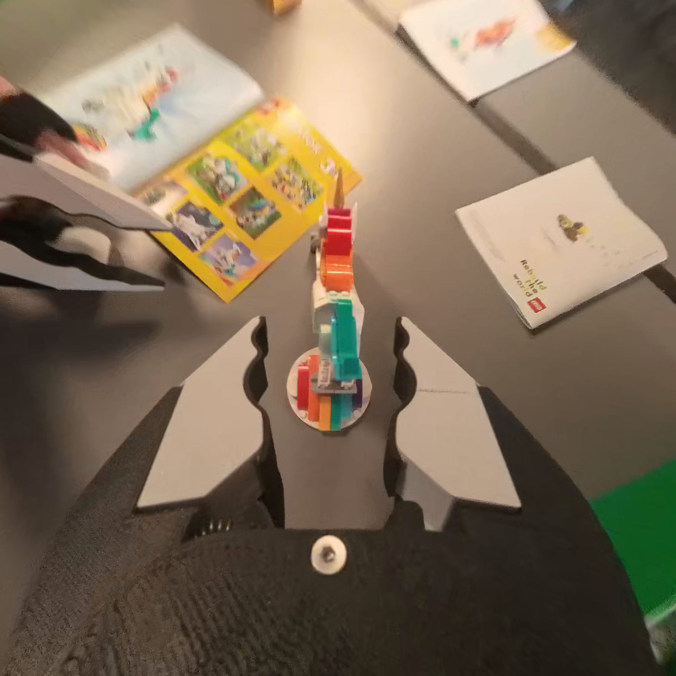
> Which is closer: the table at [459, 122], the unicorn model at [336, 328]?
the unicorn model
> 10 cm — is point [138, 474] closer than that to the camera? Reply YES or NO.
YES
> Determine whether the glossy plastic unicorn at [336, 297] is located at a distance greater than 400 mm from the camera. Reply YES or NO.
NO
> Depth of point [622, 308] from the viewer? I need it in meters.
around 0.283 m
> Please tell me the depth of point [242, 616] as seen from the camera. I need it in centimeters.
around 4.2 cm
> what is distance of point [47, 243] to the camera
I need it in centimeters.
around 19.9 cm
